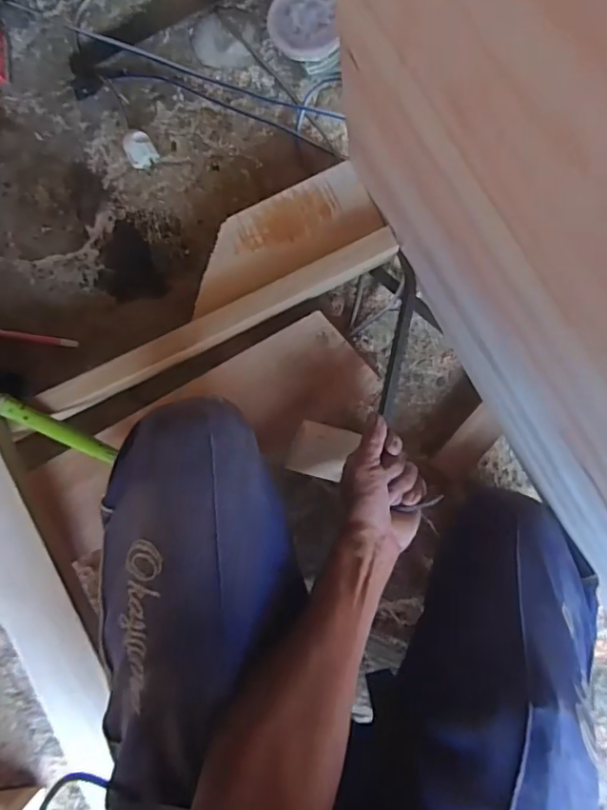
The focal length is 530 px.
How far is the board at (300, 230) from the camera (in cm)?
64.9
